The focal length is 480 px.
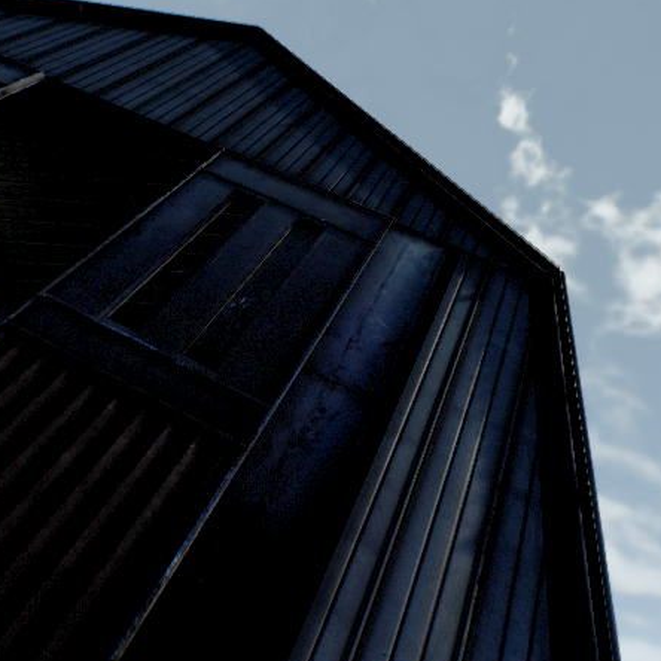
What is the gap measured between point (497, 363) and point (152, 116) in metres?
10.7

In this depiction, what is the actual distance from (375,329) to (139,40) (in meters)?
12.8

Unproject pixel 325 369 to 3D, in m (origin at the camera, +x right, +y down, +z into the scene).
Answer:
(-0.08, 0.67, 8.61)

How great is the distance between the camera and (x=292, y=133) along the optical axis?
1277cm

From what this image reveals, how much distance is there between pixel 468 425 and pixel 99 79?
43.7 feet

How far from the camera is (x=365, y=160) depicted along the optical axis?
40.9 ft

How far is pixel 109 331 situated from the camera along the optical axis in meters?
8.41

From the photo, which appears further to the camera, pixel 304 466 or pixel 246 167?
pixel 246 167

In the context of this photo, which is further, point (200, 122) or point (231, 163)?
point (200, 122)

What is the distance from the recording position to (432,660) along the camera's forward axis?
6433mm

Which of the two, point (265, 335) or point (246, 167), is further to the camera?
point (246, 167)

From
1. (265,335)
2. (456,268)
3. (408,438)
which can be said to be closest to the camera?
(408,438)

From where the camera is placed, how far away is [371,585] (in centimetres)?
683

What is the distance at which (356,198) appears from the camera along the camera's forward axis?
11.5 m

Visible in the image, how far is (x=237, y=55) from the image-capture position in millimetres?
14947

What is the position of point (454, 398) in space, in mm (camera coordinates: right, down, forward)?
(2238, 1192, 8587)

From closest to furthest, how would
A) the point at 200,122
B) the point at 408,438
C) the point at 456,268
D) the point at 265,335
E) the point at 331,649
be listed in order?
the point at 331,649
the point at 408,438
the point at 265,335
the point at 456,268
the point at 200,122

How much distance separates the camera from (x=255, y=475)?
746 cm

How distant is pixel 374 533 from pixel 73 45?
1580 centimetres

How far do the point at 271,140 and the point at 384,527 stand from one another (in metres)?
9.79

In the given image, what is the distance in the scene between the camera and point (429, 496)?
757cm

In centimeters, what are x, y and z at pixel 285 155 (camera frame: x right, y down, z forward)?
(-118, -458, 1213)

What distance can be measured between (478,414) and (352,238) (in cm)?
453
